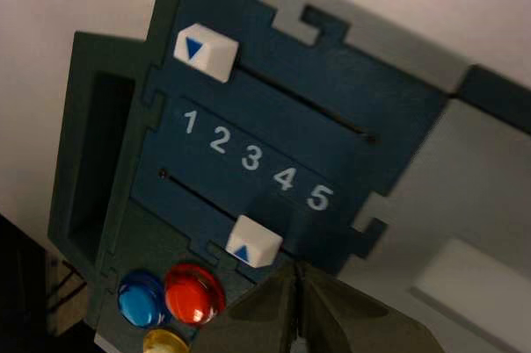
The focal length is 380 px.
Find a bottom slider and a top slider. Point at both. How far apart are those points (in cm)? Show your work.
Bottom slider: at (254, 242), depth ≈ 14.0 cm
Top slider: at (207, 54), depth ≈ 12.3 cm
Difference in the image plane ≈ 6.5 cm
Depth difference = 14.0 − 12.3 = 1.7 cm
Distance = √(difference in the image plane² + depth difference²) = √(6.5² + 1.7²) = 6.7 cm
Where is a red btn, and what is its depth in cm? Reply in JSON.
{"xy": [193, 295], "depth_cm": 16.9}
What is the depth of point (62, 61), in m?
0.284
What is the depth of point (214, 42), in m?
0.123
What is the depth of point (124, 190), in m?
0.177
